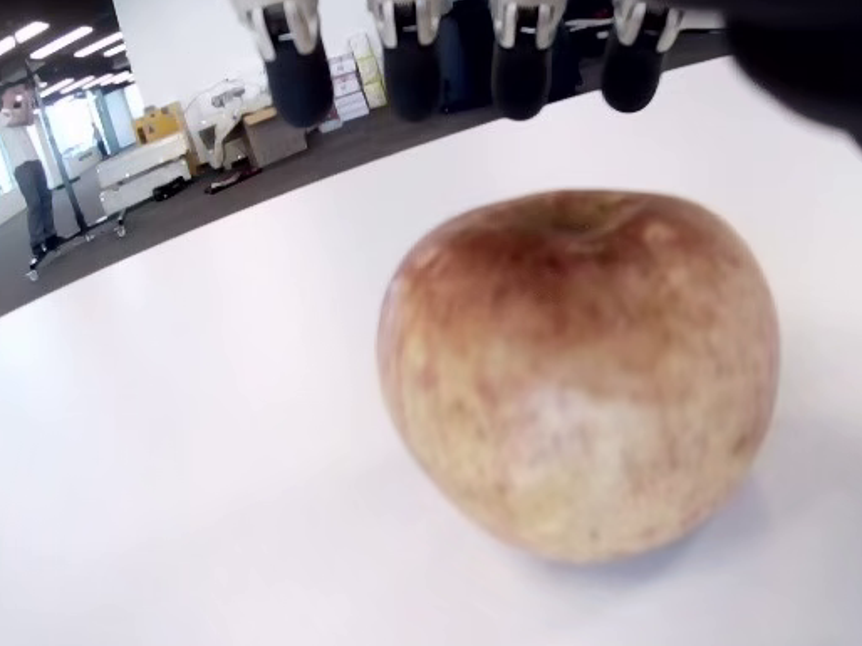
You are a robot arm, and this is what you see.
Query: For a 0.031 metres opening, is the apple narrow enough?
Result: No
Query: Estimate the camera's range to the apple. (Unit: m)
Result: 0.098 metres
